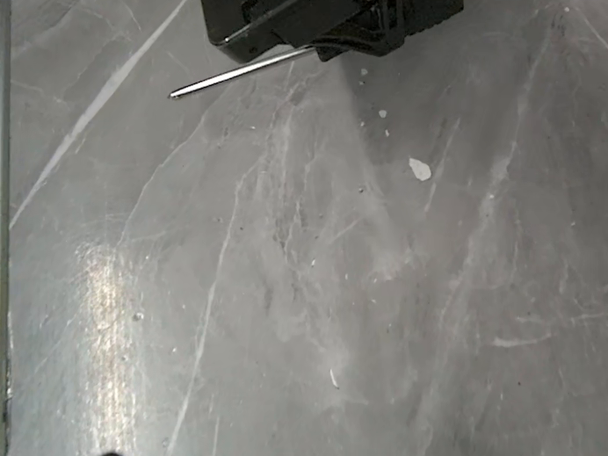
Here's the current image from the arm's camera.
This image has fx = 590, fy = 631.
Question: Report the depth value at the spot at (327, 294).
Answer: Maybe 11.0 inches.

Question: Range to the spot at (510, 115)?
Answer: About 11.9 inches.

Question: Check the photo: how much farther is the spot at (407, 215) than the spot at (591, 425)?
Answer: 1.7 inches farther.

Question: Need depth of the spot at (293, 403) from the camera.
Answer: Around 10.5 inches.

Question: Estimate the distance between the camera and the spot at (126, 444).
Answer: It's roughly 10.6 inches from the lens.

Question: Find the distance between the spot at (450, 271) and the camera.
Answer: 10.9 inches or so.

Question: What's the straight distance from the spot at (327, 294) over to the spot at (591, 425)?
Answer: Roughly 5.0 inches in a straight line.

